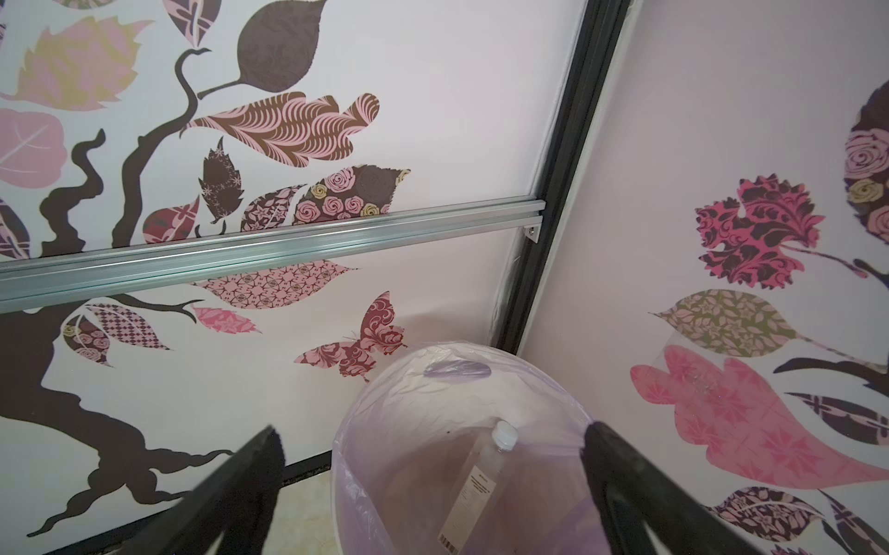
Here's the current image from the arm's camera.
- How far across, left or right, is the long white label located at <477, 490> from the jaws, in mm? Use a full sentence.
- The horizontal offset in the image from the tool tip to the long white label located at <477, 490> is 58 mm right.
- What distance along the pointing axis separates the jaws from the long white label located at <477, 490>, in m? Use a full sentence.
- Looking down the gripper's axis, the fingertips are behind the long white label located at <477, 490> by 0.192 m.
